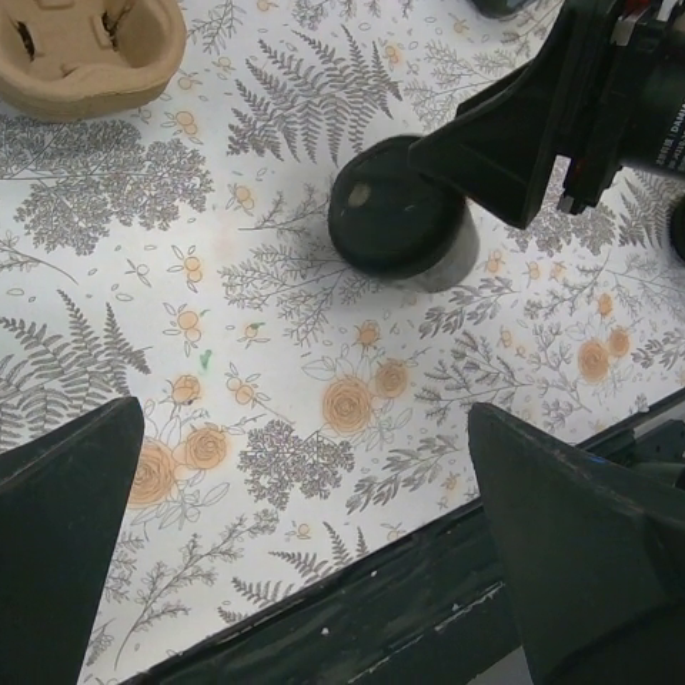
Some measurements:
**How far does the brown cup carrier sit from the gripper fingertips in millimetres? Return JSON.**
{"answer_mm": 282}

